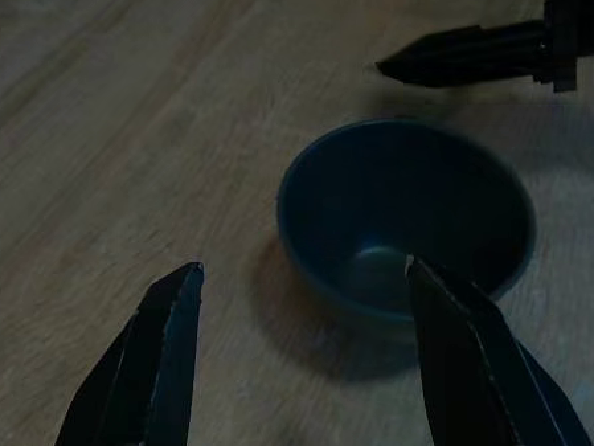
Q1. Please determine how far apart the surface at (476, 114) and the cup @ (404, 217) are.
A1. ~111 millimeters.

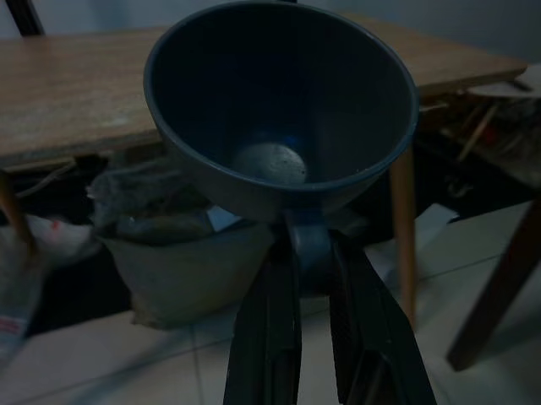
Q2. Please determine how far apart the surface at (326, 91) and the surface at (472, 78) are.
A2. ~389 millimeters.

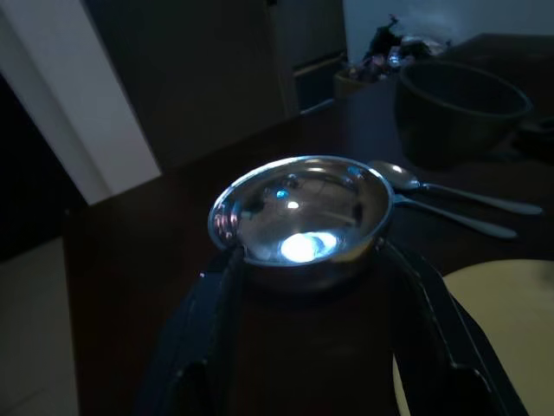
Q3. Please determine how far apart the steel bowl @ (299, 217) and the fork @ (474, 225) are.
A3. ~167 millimeters.

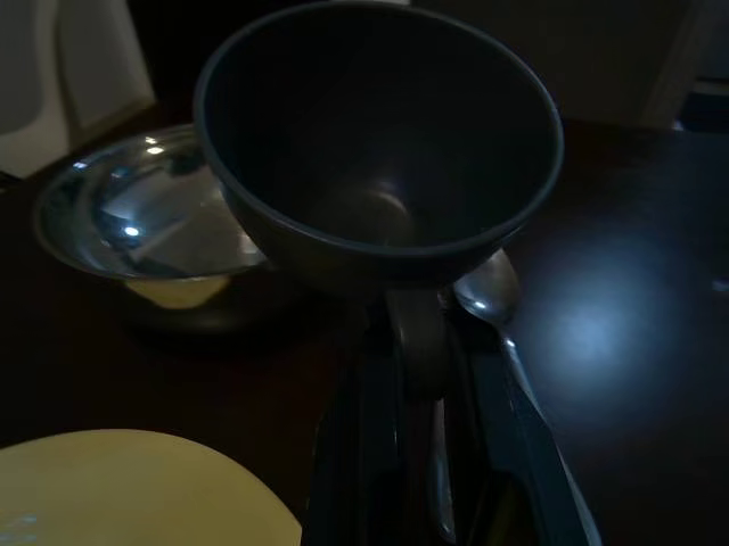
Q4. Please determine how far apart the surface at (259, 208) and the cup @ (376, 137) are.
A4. ~79 millimeters.

